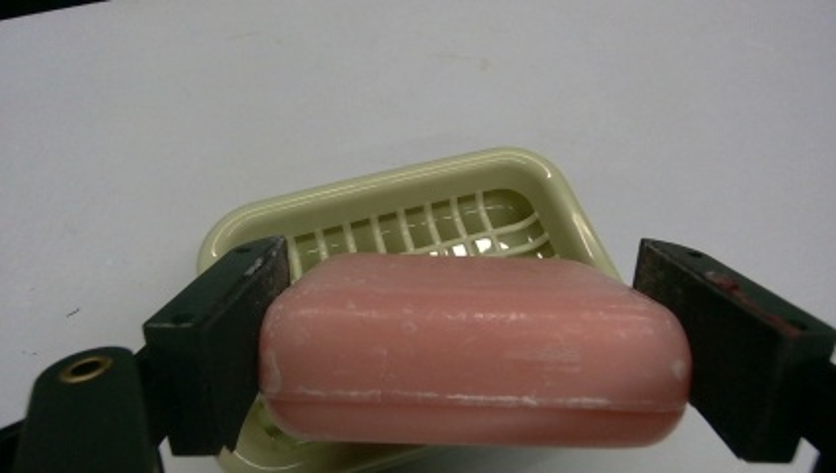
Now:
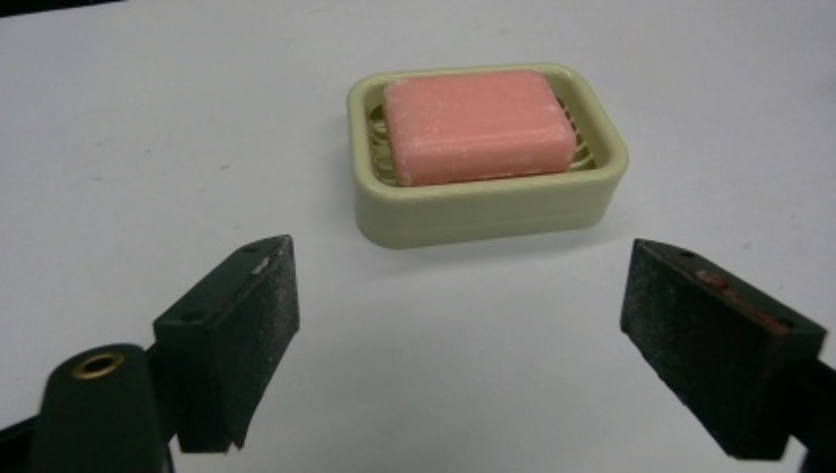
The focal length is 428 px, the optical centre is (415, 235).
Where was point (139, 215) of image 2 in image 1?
out of view
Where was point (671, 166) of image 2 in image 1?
hidden
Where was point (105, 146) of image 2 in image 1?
out of view
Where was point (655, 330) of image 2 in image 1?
on the gripper
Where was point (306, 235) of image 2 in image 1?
hidden
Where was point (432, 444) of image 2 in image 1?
out of view
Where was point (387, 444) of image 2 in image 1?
out of view
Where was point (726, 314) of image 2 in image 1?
on the gripper
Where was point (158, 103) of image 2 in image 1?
out of view
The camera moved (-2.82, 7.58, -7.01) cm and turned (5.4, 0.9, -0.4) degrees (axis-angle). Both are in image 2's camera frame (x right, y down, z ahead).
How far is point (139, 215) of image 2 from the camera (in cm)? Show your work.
Same point in image 1: out of view, so can't triangulate
Estimated depth ≈ 19.8 cm
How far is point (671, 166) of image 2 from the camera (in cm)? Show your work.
Same point in image 1: hidden, so can't triangulate
Estimated depth ≈ 22.9 cm
